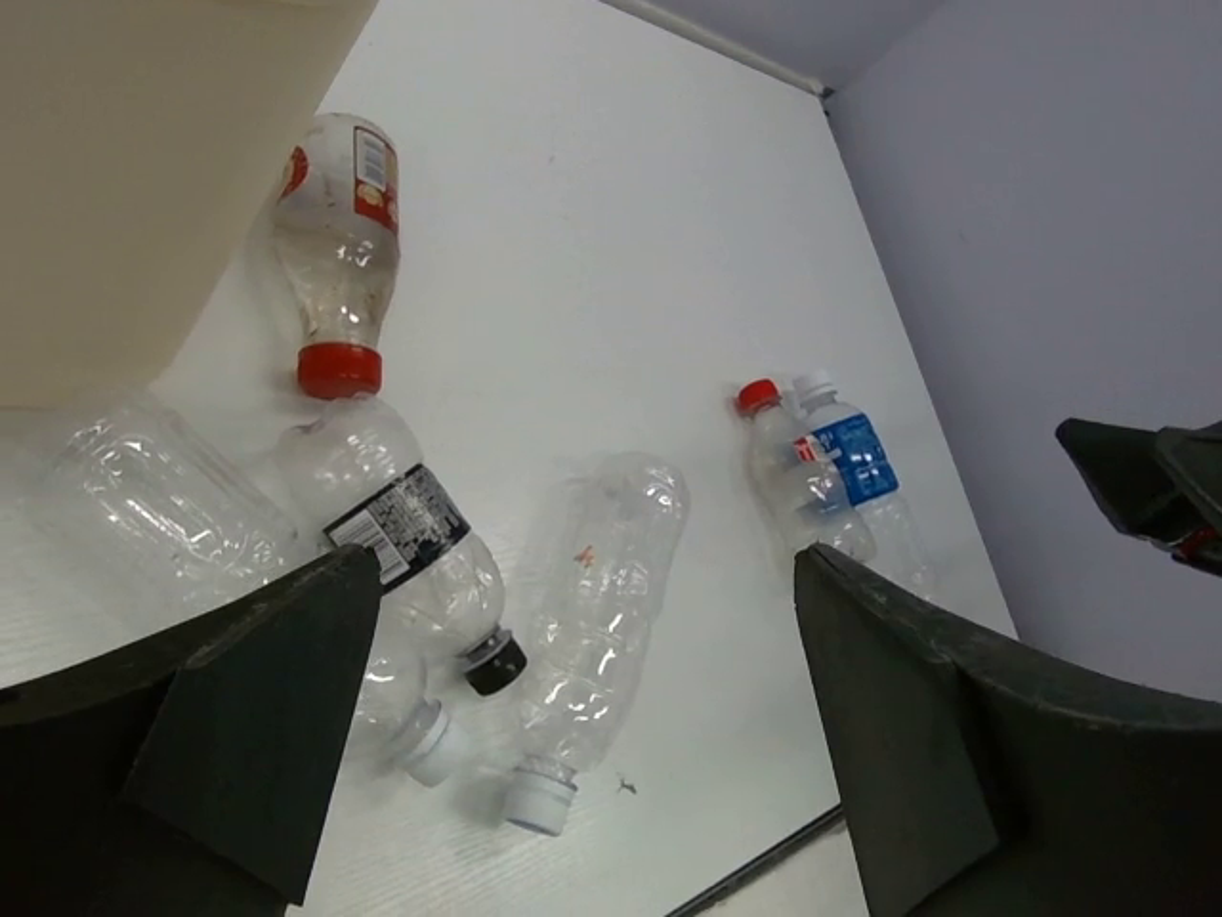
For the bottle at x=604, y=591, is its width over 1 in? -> Yes
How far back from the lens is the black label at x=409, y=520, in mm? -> About 336 mm from the camera.
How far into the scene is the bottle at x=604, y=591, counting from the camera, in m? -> The camera is 0.438 m from the bottle at x=604, y=591.
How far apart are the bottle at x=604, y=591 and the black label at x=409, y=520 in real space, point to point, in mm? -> It's about 142 mm.
